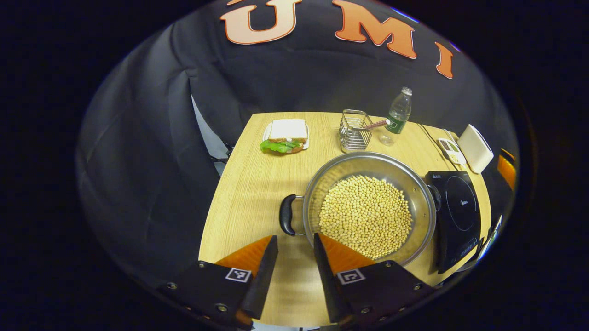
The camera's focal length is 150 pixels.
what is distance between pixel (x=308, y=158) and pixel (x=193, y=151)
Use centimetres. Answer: 49.5 cm
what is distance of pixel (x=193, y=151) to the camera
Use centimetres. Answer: 52.5 cm
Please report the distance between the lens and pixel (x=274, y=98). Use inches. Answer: 21.3 in
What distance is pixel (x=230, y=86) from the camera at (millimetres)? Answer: 479 mm
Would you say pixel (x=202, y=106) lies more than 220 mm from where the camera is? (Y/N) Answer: Y
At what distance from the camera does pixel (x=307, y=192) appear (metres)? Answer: 0.224 m
